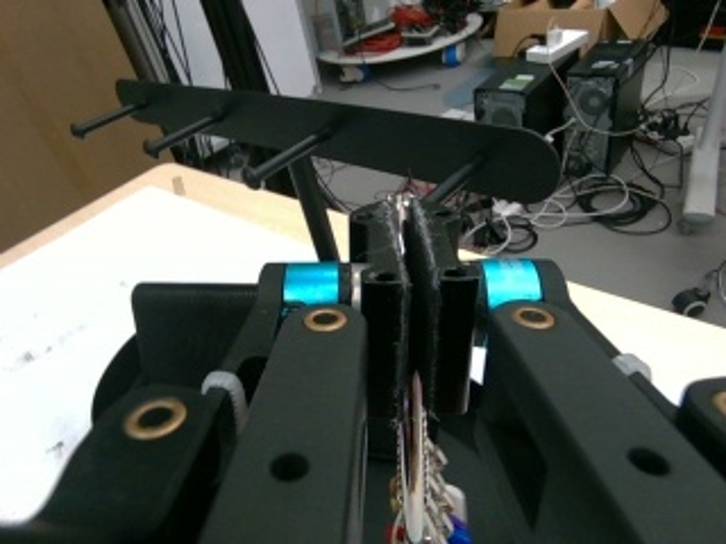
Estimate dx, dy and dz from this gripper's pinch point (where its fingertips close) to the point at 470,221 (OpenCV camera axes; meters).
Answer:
(0.319, -0.161, 1.389)

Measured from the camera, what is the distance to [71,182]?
1.752m

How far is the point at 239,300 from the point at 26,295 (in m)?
0.338

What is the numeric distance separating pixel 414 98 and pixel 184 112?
2276 millimetres

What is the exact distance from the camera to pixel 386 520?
25.1cm

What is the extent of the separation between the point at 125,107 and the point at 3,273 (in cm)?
38.6

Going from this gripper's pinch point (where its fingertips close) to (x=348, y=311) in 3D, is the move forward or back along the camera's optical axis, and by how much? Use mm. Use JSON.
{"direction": "back", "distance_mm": 35}

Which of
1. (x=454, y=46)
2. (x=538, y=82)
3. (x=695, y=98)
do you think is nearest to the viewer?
(x=538, y=82)

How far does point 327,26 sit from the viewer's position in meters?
2.748

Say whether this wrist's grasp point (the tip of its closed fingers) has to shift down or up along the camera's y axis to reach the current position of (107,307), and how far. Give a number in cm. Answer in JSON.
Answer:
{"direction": "down", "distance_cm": 2.6}

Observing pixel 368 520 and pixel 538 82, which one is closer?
pixel 368 520

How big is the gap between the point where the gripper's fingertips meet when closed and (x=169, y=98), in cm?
19.8

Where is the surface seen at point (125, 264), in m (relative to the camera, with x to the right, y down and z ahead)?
(-0.241, -0.008, 0.500)

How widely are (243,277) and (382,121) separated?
295 millimetres

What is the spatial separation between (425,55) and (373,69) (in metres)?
0.318

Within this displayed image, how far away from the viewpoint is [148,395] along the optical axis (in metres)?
0.061

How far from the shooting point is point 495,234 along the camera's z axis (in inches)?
56.56

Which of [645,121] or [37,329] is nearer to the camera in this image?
[37,329]

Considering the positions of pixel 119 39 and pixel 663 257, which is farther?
pixel 119 39

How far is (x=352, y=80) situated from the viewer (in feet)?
9.001

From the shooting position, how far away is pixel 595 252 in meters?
1.331

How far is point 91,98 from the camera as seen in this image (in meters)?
1.698

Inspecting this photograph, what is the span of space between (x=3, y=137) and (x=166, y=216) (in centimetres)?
142.7

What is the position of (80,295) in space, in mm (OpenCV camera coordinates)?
(-270, 23, 469)

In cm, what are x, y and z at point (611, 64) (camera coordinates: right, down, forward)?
(71.5, -59.7, 141.2)

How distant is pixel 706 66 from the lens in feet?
6.611

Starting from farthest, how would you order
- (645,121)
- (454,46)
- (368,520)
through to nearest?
1. (454,46)
2. (645,121)
3. (368,520)
